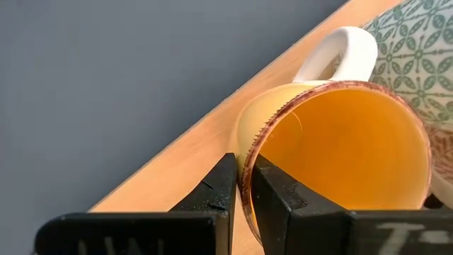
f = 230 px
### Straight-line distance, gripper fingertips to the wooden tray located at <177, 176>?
Approximately 108 mm

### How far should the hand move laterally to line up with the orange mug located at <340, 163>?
54 mm right

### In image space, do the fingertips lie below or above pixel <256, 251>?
Above

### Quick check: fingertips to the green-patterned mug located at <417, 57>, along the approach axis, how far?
Approximately 19 mm

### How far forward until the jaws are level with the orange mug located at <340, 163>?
Approximately 19 mm

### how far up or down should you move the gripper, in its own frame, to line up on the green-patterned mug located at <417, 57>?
48 mm up

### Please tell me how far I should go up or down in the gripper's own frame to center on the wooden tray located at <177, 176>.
54 mm down

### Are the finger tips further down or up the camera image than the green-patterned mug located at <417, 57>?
Down

